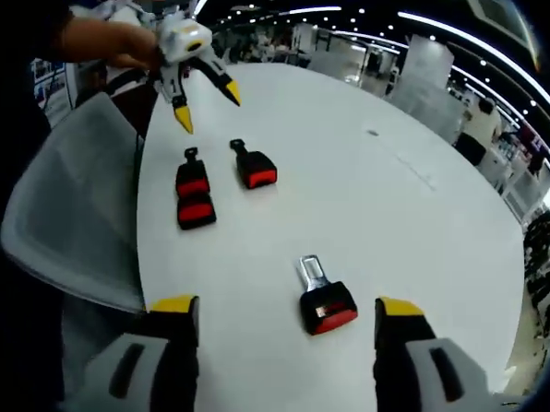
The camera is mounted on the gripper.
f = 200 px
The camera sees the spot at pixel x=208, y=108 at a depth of 561 mm.
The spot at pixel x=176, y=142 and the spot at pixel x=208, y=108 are 234 mm apart.
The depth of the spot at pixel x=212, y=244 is 236 mm.
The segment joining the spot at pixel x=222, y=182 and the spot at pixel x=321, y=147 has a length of 231 mm.
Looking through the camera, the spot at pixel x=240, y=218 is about 265 mm away.
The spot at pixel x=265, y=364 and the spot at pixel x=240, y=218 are 187 mm apart.
